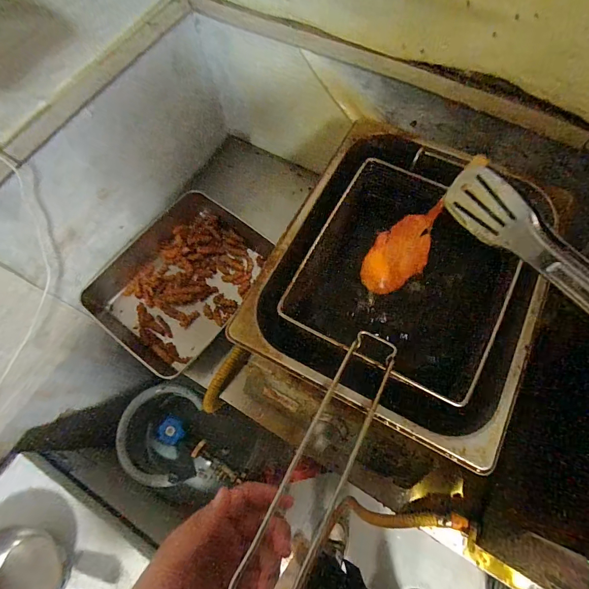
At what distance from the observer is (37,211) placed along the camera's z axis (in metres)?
0.510

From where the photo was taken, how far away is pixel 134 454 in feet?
2.281

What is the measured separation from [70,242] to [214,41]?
0.440m

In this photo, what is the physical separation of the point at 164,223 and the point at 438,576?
4.344 ft

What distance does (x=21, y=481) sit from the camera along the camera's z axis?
2.105 ft

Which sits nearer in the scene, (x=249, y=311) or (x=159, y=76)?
(x=249, y=311)

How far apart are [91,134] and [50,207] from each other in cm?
12.9

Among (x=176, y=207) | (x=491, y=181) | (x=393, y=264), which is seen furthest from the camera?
(x=176, y=207)

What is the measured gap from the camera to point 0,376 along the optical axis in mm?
584

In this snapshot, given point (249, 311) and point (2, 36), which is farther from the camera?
point (2, 36)

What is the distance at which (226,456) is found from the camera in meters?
0.759

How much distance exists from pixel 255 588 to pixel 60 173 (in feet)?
1.864

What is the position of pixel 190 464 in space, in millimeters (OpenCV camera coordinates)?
(-216, 355, 738)

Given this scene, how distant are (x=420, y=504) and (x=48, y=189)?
714mm

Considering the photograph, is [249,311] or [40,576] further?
[40,576]

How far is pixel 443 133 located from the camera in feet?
1.725

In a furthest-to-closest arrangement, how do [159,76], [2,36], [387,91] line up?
[159,76] → [387,91] → [2,36]

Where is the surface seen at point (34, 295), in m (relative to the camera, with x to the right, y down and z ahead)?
(-0.418, 0.001, 0.570)

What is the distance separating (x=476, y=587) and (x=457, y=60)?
55.79 inches

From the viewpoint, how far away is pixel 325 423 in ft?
1.662

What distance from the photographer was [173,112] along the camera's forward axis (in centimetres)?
66.9

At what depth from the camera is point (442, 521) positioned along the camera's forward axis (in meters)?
0.506

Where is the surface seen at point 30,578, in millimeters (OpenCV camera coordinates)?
(-418, 450, 561)
